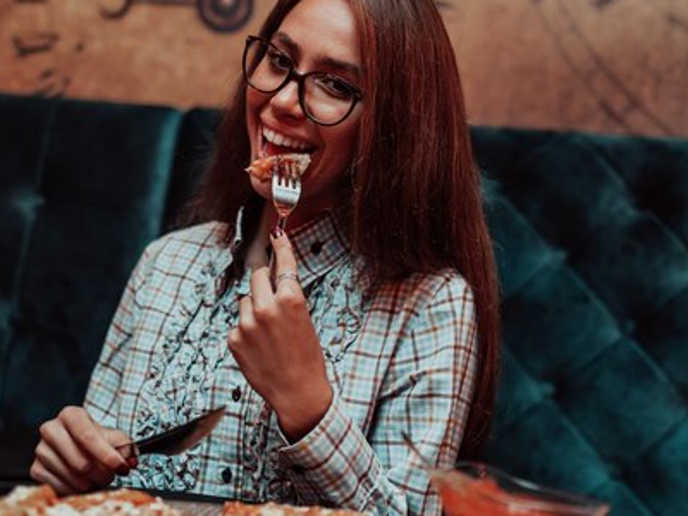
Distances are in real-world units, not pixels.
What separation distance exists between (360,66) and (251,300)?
46 cm

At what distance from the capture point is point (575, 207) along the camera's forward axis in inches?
87.4

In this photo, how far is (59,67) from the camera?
2717 millimetres

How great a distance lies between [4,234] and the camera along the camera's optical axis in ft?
8.11

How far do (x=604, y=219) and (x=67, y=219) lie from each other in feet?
4.05

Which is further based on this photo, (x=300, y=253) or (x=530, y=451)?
(x=530, y=451)

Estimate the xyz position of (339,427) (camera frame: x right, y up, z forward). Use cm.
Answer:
(-1, -23, 139)

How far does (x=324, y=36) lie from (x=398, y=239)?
1.13ft

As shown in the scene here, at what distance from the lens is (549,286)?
221 cm

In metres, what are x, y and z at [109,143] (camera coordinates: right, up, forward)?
(-0.57, 0.28, 2.47)

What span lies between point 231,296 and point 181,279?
133 mm

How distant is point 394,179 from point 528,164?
26.6 inches

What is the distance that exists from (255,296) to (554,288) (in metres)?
1.01

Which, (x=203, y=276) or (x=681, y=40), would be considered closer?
(x=203, y=276)

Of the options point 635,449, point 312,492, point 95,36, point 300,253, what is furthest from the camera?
point 95,36

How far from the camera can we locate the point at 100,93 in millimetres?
2698

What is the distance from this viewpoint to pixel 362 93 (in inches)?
63.5

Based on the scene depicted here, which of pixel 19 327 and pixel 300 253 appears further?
pixel 19 327

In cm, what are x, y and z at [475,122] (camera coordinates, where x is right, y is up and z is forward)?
(31, 32, 246)

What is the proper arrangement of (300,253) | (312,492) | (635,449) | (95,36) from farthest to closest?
(95,36) → (635,449) → (300,253) → (312,492)

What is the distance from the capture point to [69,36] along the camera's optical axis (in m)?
2.71

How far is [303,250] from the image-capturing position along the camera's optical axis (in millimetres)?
1735

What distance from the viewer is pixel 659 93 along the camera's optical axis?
2397 mm
